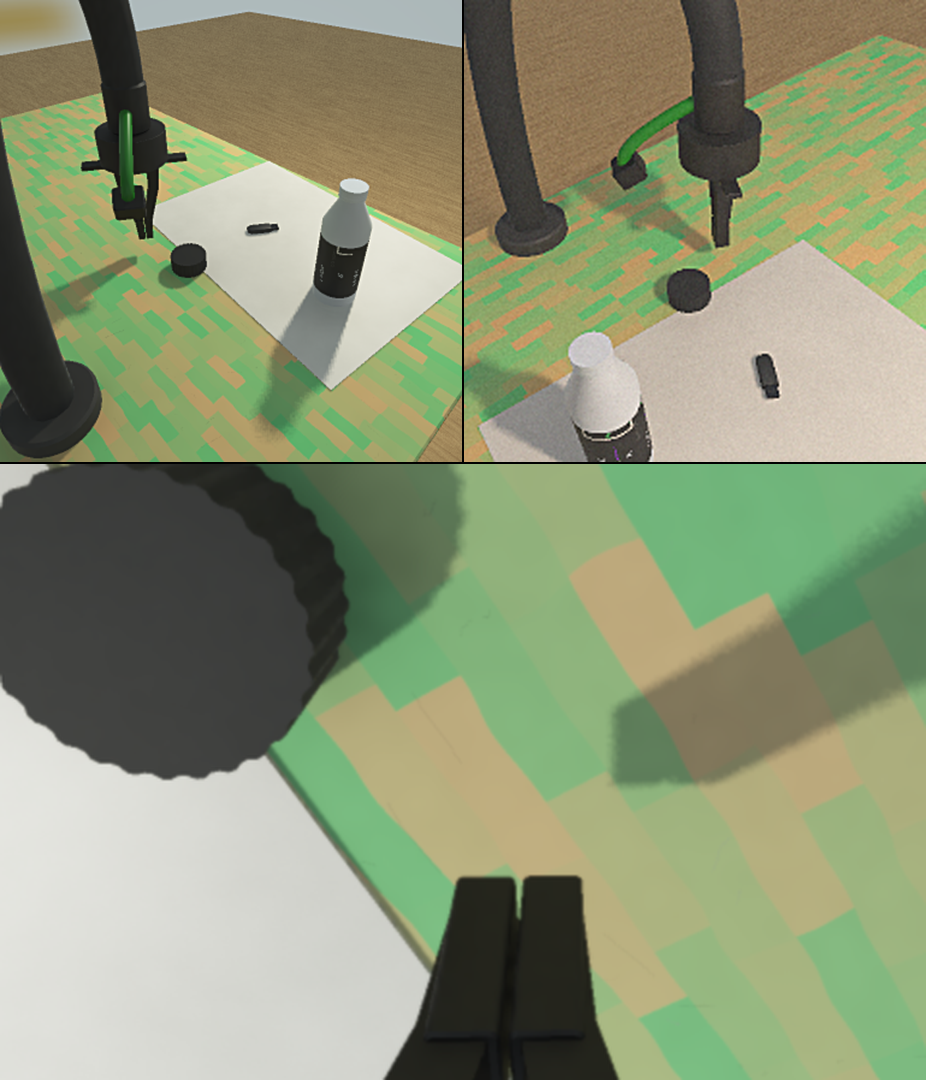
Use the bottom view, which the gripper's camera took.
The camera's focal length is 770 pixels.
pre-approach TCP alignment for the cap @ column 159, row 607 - left 5.1 centimeters / up 5.2 centimeters
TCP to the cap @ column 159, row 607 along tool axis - 0.6 centimeters
